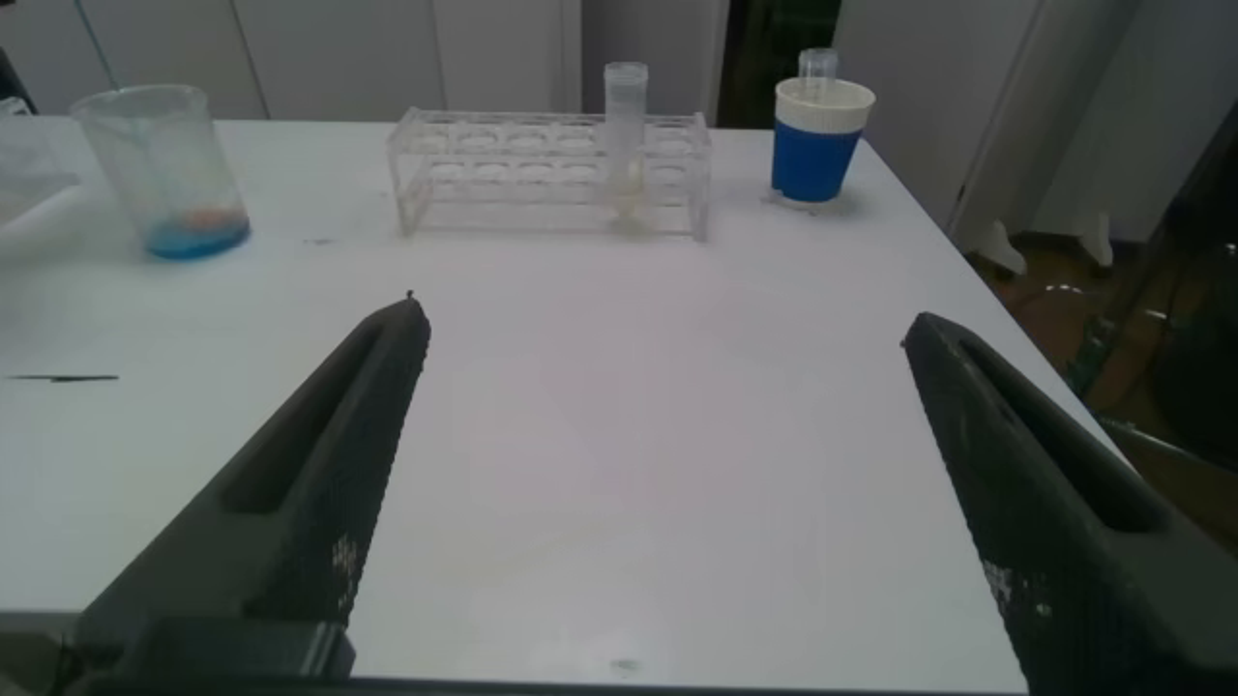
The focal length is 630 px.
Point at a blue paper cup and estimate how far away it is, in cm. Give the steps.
Pixel: (819, 126)
Endpoints: (820, 201), (826, 89)
Span in the image = √((826 − 820)² + (201 − 89)²) = 112 px
Actual span ≈ 9.1 cm
Distance = focal length × actual span / span in the image = 630 × 9.1 / 112 = 51.2 cm
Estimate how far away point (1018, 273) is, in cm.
172.0
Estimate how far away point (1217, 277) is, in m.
1.303
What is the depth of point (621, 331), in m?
0.401
